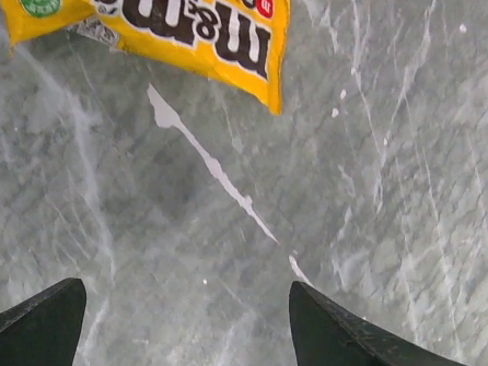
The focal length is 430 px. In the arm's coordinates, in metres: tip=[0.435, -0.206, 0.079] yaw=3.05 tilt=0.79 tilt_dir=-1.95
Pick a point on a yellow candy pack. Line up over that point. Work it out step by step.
Yellow candy pack: pixel (217, 26)
Where the gripper would land: (170, 261)
Error right in the picture ≈ 0.016 m
Error up in the picture ≈ 0.104 m
Picture right, in the arm's axes = (cos(yaw), sin(yaw)) = (cos(3.05), sin(3.05)) = (-0.996, 0.091)
Picture up, in the arm's axes = (-sin(yaw), cos(yaw)) = (-0.091, -0.996)
Move = error right · picture right + error up · picture up = 0.016 · (-0.996, 0.091) + 0.104 · (-0.091, -0.996) = (-0.025, -0.102) m
Goal = tip + move = (0.435, -0.206) + (-0.025, -0.102) = (0.410, -0.308) m
Distance to move = √((-0.025)² + (-0.102)²) = 0.105 m
Lined up before moving (within 0.02 m)? 0.105 ≥ 0.02, so no
